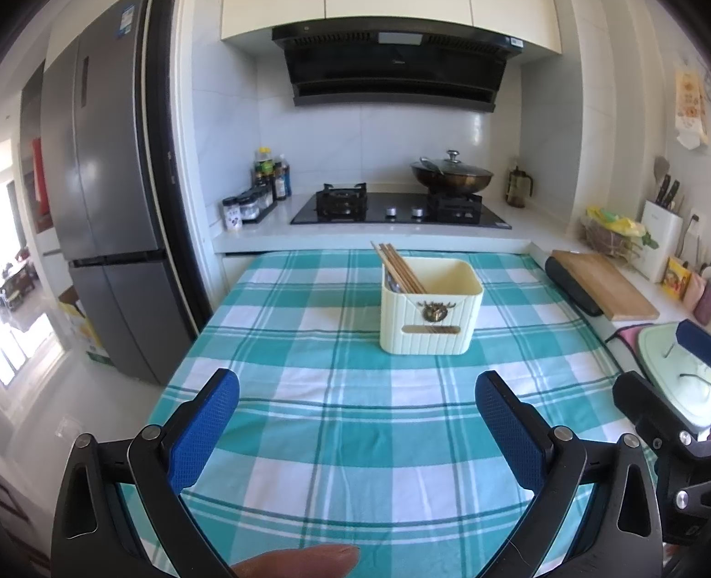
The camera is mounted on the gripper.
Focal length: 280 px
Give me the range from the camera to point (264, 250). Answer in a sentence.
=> I'd say 82.9 cm.
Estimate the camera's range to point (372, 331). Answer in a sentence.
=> Its depth is about 52.1 cm.
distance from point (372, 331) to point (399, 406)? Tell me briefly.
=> About 17.1 cm apart.
